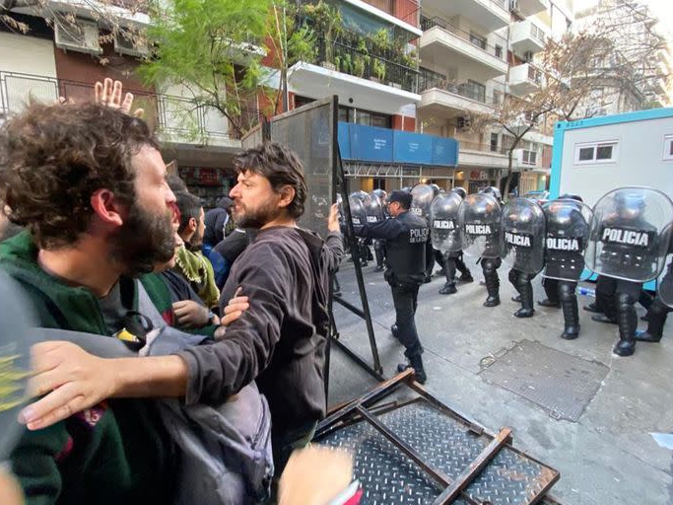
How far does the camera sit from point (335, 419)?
8.07 ft

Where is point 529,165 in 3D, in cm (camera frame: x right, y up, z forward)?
(1452, 656, 2563)

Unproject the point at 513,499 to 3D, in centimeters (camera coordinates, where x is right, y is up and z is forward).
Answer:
(99, -137, 189)

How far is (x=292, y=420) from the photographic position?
1553 millimetres

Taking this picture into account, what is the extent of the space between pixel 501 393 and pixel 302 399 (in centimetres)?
267

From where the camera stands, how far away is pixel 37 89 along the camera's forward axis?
30.0ft

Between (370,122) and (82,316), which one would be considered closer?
(82,316)

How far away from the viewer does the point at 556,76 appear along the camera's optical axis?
14.4m

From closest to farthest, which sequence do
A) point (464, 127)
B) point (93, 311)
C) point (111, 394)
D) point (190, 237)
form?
point (111, 394) → point (93, 311) → point (190, 237) → point (464, 127)

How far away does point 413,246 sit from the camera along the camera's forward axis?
399 centimetres

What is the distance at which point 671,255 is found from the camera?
12.5 feet

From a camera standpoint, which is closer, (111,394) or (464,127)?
(111,394)

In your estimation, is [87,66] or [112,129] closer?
[112,129]

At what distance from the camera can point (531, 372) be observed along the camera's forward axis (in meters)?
3.72

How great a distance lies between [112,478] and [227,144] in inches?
467

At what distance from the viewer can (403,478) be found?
6.76ft

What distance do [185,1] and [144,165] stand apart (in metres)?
8.03

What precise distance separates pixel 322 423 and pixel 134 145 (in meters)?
2.16

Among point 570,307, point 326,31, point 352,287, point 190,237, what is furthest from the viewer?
point 326,31

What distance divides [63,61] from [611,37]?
53.7 feet

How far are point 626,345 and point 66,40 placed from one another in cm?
1356

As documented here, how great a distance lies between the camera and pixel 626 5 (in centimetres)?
778

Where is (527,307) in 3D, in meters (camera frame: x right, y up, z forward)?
(2.95, -0.85, 5.27)
